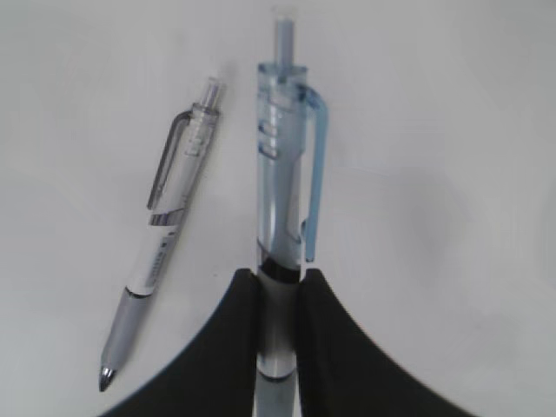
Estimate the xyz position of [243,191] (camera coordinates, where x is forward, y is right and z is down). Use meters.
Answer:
(0.178, -0.015, 0.000)

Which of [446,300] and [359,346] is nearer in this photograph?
[359,346]

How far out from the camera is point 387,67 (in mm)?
164

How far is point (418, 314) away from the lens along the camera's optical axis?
0.20 meters

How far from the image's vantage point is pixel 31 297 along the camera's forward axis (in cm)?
19.2

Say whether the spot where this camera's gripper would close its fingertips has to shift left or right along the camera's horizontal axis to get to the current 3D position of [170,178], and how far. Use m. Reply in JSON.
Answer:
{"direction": "left", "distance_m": 0.041}

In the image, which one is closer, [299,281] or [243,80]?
[299,281]

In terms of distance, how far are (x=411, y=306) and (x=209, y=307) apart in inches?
3.58

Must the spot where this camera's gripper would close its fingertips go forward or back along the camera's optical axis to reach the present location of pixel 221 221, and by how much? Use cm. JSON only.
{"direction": "forward", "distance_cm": 6.0}

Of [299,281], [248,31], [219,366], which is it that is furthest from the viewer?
[248,31]

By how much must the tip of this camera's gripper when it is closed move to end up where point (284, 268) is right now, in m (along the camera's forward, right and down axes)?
(-0.015, 0.002, -0.006)

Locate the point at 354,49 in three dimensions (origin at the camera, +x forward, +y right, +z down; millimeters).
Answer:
(163, 28, -54)

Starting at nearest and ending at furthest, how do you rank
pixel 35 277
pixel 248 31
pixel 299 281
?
1. pixel 299 281
2. pixel 248 31
3. pixel 35 277

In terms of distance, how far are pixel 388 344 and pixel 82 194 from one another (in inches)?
5.95

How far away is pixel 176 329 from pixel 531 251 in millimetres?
161

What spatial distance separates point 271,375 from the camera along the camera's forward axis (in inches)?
4.61

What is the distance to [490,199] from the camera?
0.18 m

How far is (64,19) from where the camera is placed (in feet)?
0.52

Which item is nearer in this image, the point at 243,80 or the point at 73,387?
the point at 243,80

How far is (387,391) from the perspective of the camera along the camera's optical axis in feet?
0.21

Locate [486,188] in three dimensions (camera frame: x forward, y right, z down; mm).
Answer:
(179, 86, -1)

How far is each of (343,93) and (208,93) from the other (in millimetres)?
52

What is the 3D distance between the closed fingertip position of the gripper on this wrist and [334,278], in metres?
0.07

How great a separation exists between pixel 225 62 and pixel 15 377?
0.18 m

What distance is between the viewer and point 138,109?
16.8cm

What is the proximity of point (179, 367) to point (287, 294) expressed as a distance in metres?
0.04

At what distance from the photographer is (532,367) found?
203 millimetres
